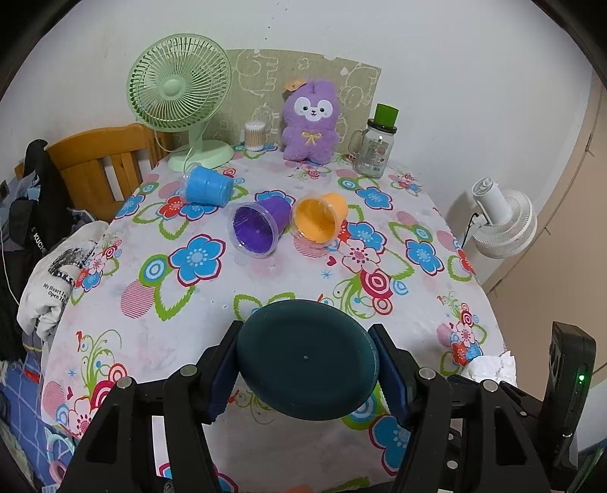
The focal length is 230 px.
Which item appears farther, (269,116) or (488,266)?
(488,266)

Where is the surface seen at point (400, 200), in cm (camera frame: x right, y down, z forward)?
(22.1, -14.9, 49.5)

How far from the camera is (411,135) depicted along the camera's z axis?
0.583 meters

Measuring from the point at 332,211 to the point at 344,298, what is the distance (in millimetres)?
118

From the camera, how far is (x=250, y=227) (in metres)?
0.342

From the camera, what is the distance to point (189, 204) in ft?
1.274

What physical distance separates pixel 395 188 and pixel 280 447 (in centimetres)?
56.6

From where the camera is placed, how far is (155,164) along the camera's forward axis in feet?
1.808

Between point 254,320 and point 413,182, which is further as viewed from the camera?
point 413,182

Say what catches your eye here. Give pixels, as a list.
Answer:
- white cloth [57,281]
- black garment [36,228]
- glass jar [374,150]

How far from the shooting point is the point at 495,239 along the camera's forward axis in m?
0.589

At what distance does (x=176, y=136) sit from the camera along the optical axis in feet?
1.752

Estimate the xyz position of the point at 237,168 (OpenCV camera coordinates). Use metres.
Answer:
(-0.159, -0.223, 0.494)

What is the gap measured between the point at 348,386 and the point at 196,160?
0.554 metres

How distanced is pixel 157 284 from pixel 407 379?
0.314 metres

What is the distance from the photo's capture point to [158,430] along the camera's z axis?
157 mm

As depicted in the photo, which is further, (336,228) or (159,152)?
(159,152)

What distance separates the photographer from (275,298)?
0.288 m
